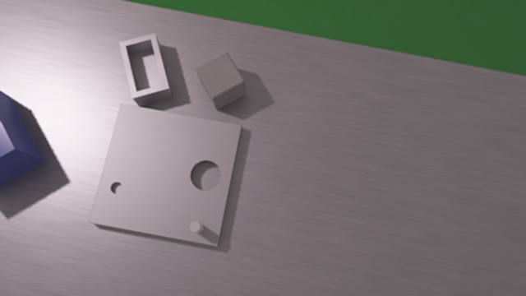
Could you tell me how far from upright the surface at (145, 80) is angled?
about 90 degrees
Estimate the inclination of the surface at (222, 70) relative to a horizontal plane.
about 0 degrees
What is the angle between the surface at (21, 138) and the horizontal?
about 90 degrees
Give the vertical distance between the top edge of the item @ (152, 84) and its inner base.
about 2.3 cm
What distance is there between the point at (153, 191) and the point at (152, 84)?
about 13.7 cm
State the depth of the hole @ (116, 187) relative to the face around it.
about 0.7 cm
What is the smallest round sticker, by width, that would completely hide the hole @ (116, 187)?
about 1.4 cm
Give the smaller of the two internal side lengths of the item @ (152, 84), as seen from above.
about 3.2 cm
